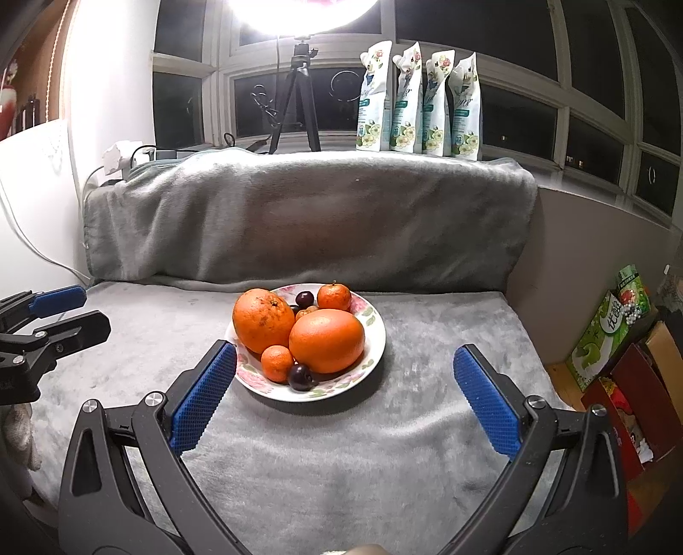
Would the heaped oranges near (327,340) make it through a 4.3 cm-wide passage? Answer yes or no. no
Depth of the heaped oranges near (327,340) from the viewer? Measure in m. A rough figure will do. I'd say 0.23 m.
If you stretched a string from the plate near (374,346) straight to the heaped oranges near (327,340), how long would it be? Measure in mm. It comes to 60 mm.
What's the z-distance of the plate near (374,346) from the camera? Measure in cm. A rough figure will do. The camera is 27 cm from the plate near (374,346).
